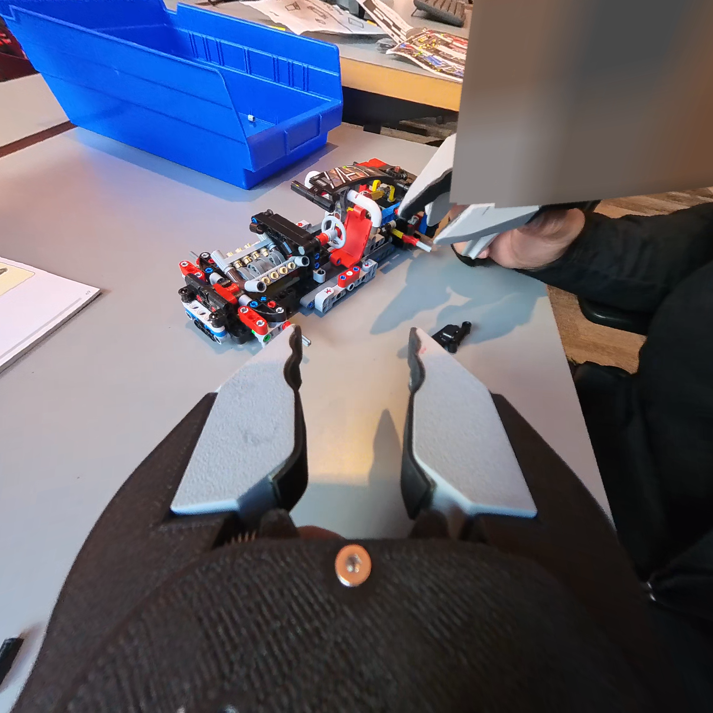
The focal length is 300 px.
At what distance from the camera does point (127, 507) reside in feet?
0.203

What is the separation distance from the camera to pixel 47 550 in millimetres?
133

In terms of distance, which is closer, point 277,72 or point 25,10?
point 25,10

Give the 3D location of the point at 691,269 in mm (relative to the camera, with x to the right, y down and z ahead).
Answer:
(291, -76, 260)

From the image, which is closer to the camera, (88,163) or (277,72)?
(88,163)

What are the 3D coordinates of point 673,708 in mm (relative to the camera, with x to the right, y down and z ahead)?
(42, 47, 40)

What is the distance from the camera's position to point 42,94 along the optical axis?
0.420 meters

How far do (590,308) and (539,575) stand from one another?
1.199ft

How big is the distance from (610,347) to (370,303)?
56.77 inches

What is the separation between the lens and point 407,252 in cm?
30.5

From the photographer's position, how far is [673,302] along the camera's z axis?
22.3 centimetres

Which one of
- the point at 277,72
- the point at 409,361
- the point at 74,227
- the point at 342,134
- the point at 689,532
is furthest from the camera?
the point at 342,134

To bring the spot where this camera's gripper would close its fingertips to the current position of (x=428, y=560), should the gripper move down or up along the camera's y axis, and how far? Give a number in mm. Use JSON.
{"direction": "down", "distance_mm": 49}

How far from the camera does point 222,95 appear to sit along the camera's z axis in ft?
0.858

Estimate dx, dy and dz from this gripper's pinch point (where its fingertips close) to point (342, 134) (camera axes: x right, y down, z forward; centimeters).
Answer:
(-2.2, -33.6, 32.1)

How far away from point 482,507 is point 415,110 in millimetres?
596

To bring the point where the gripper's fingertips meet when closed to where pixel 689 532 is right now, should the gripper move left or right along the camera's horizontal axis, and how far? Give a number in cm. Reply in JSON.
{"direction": "right", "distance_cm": 19.7}

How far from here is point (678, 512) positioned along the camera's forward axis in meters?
0.186

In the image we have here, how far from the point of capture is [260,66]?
1.357 ft

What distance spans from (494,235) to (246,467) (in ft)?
0.656

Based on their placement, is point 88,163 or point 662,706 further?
point 88,163

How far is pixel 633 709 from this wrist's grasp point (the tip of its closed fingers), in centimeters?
13.4

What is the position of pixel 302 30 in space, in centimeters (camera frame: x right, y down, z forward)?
(-8.0, -47.9, 44.0)

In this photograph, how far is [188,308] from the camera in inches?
7.94

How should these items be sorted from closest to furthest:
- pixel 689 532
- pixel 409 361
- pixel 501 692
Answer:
pixel 501 692, pixel 409 361, pixel 689 532

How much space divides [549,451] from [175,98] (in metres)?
0.407

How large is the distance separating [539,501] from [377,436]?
0.411 feet
